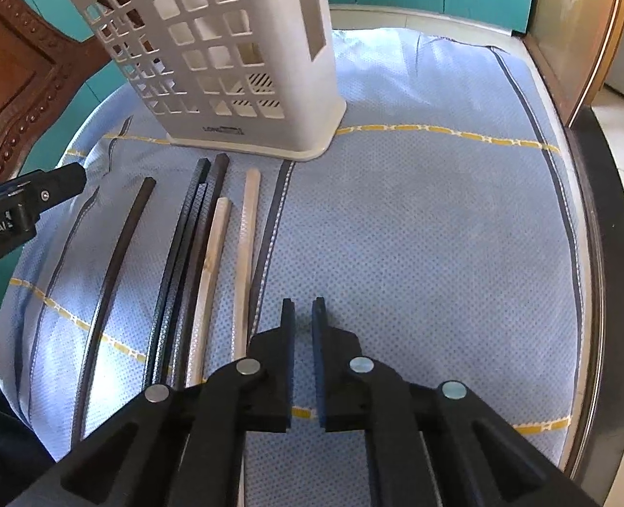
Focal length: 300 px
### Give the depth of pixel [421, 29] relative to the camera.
Approx. 91.5 centimetres.

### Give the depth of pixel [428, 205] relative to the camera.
Approx. 13.7 centimetres.

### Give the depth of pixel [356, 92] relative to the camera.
Approx. 18.1 centimetres.

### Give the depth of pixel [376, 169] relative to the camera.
Approx. 15.2 centimetres.

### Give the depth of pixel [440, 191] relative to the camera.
Approx. 13.8 centimetres.

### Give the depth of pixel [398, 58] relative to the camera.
Approx. 18.6 centimetres.

